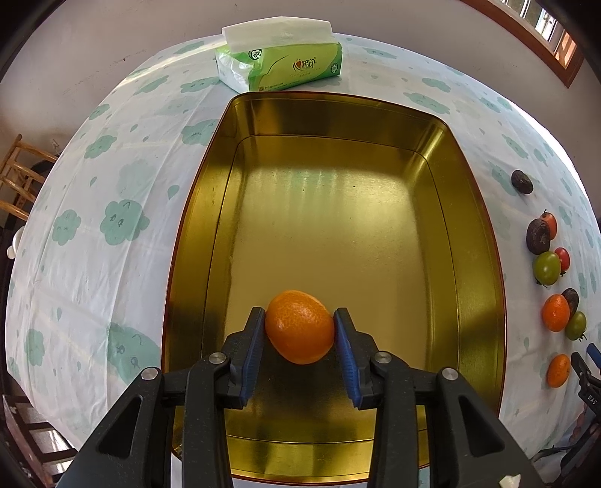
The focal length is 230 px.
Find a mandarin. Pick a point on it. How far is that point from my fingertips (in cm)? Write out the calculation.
Where the fingertips would meet: pixel (298, 315), depth ≈ 13.1 cm
Mandarin: pixel (299, 326), depth ≈ 10.5 cm
Forward = object depth - fingertip depth = 10.5 - 13.1 = -2.6 cm
Right of the fingertips ≈ 0.1 cm
Down from the fingertips ≈ -0.1 cm
Total distance = sqrt(forward^2 + right^2 + down^2) = sqrt((-2.6)^2 + 0.1^2 + (-0.1)^2) = 2.6 cm
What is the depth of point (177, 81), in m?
0.244
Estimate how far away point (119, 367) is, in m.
0.119
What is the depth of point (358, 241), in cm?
15.6
